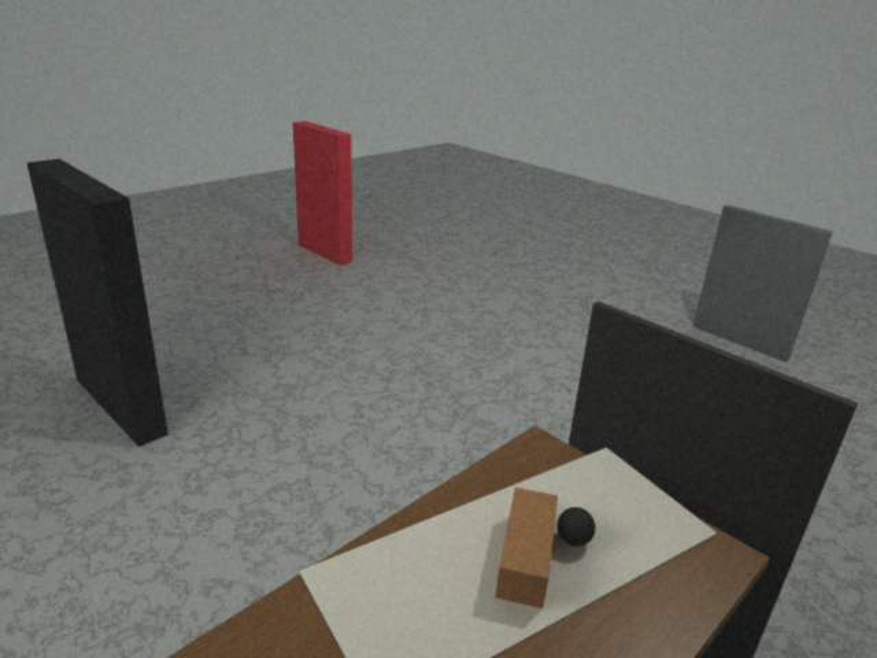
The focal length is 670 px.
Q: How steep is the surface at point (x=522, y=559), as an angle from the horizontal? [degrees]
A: 0
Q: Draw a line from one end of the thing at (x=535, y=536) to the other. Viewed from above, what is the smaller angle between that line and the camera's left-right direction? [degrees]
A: 77
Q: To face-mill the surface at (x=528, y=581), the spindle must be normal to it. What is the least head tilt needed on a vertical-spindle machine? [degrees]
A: 89
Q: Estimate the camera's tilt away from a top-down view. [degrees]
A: 62
